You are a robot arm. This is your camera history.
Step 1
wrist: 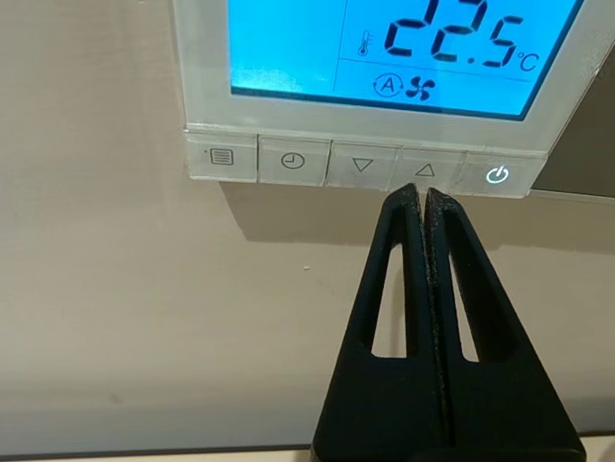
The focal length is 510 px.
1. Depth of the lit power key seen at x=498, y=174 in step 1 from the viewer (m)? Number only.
0.123
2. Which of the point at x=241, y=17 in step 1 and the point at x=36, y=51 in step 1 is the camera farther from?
point at x=36, y=51 in step 1
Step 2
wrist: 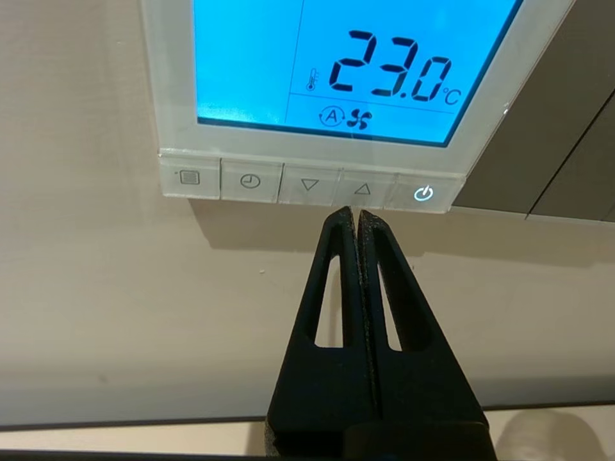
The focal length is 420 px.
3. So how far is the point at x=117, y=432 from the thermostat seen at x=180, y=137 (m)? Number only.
0.202
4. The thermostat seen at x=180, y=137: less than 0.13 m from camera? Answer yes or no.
yes
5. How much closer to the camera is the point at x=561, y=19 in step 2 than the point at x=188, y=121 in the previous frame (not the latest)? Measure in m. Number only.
0.026
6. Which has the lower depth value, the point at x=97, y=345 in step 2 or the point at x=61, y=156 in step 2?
point at x=61, y=156 in step 2
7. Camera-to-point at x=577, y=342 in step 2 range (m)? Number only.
0.258
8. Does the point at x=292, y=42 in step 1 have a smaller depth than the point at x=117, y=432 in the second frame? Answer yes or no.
yes
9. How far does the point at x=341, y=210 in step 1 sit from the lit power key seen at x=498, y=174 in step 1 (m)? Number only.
0.053
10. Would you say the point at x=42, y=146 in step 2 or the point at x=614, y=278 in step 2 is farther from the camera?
point at x=614, y=278 in step 2
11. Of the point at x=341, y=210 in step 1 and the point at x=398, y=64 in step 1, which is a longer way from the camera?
point at x=341, y=210 in step 1
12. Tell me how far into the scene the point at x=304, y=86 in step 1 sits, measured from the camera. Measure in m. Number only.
0.107
